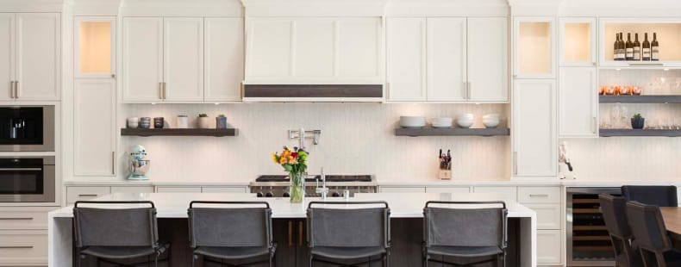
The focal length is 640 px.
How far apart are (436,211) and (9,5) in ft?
16.0

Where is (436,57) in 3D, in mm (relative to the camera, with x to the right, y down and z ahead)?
(983, -780, 6586)

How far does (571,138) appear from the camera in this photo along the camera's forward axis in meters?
6.62

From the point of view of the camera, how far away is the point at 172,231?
4.44 m

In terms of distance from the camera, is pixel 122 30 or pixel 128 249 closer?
pixel 128 249

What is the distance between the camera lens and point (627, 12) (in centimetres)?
648

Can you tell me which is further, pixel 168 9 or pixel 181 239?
pixel 168 9

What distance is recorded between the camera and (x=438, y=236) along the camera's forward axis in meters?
3.98

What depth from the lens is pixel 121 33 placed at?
6.58m

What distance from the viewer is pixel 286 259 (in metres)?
4.46

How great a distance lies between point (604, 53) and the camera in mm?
6680

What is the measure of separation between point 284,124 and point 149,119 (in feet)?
4.67

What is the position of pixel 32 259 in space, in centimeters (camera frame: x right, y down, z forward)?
(-300, 123, 628)

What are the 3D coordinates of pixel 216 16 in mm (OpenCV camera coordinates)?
(-1269, -1198, 6605)

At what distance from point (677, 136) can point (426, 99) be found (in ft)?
8.46

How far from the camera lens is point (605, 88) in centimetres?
671

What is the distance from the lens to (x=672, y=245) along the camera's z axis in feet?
13.6

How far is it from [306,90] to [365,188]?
3.71ft

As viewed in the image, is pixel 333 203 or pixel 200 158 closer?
pixel 333 203

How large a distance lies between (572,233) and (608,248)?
1.15 ft

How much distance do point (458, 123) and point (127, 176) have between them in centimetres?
350
